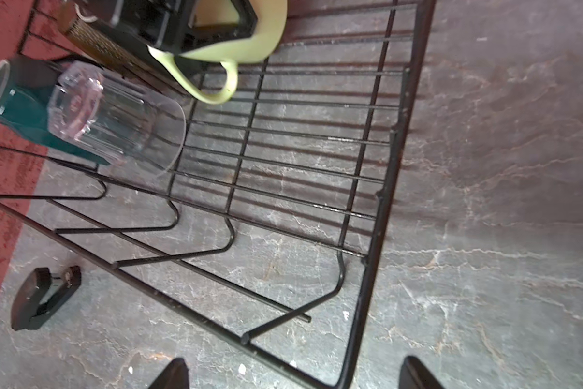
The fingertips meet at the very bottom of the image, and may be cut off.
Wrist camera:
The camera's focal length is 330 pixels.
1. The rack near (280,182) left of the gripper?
Yes.
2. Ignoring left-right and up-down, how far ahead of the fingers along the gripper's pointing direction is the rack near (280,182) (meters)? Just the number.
0.206
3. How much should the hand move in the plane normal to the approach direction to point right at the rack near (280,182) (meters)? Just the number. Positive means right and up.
(-0.010, -0.036)
